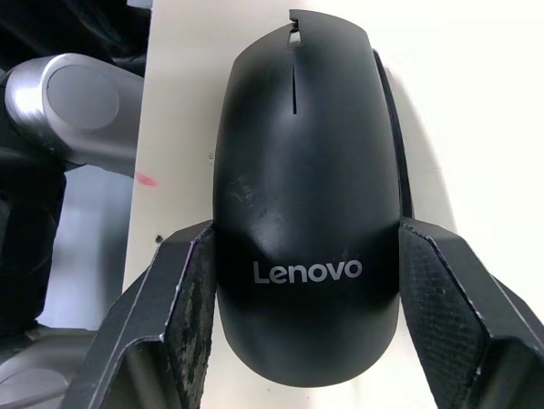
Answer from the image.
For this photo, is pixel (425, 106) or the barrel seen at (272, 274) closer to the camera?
barrel not visible
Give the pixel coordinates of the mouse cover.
(305, 190)
